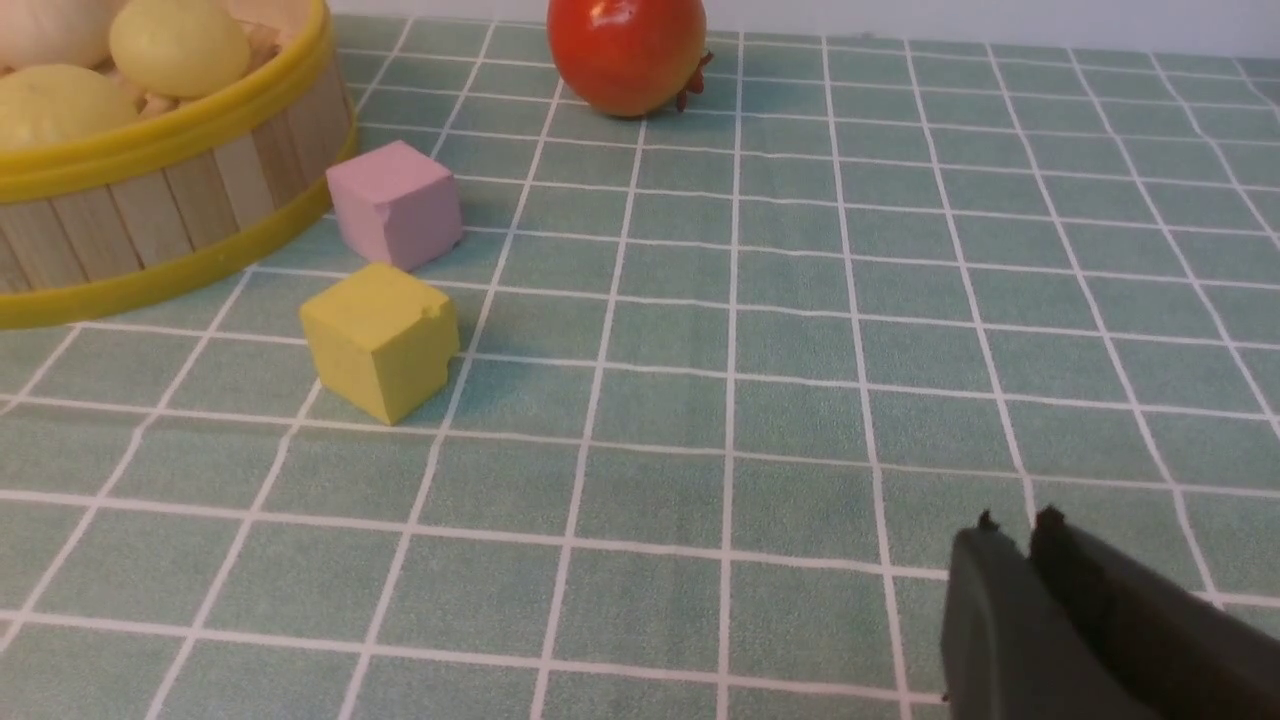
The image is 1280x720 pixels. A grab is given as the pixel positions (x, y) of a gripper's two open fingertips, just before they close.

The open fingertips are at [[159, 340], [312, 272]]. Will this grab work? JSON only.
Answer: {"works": false, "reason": "misses"}

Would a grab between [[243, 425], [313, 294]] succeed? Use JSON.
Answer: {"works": false, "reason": "slips"}

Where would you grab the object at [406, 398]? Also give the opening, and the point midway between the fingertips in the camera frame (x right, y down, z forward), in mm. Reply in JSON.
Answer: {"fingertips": [[326, 416], [463, 324]], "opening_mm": 61, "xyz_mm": [-92, -3, 321]}

